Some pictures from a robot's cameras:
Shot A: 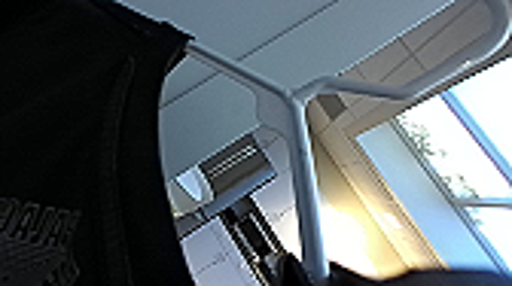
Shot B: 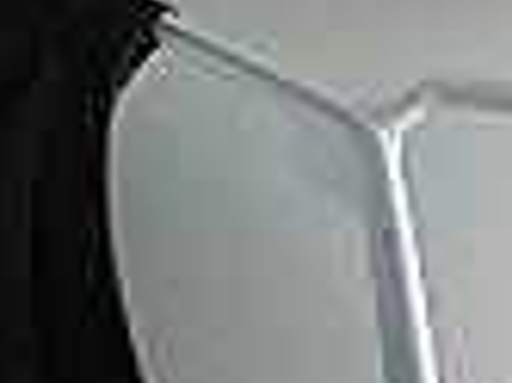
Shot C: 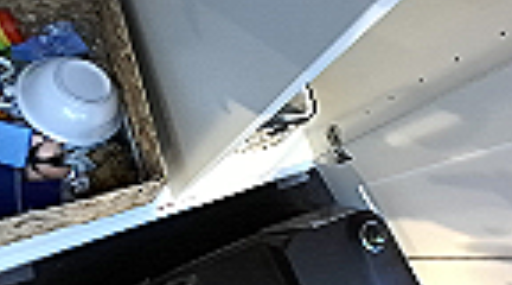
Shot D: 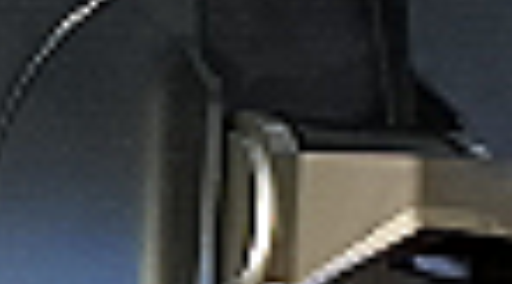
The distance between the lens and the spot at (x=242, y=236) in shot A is 3.61 metres.
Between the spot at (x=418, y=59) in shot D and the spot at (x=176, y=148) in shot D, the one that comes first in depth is the spot at (x=176, y=148) in shot D.
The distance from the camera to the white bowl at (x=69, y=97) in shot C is 0.52 metres.
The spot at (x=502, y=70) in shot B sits 0.33 metres from the camera.
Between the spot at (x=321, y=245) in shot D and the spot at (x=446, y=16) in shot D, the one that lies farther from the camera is the spot at (x=446, y=16) in shot D.
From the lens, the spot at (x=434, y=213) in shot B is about 0.34 metres away.
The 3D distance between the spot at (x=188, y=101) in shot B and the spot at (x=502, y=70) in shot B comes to 0.19 metres.
